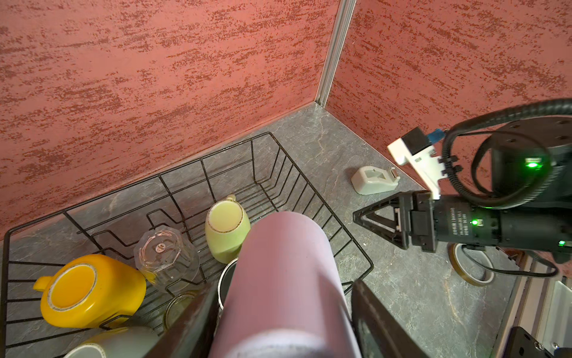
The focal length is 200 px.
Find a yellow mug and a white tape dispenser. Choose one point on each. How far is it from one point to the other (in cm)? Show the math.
Yellow mug: at (89, 291), depth ≈ 24.9 cm
White tape dispenser: at (372, 180), depth ≈ 51.8 cm
Offset across the image ≈ 48.8 cm
Depth offset = 51.8 - 24.9 = 26.9 cm
Straight-line distance = sqrt(offset across the image^2 + depth offset^2) = sqrt(48.8^2 + 26.9^2) = 55.7 cm
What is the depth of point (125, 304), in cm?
29.0
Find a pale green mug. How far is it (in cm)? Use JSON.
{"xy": [227, 230], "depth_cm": 30.9}
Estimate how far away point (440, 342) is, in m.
0.373
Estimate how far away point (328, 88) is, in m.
0.758
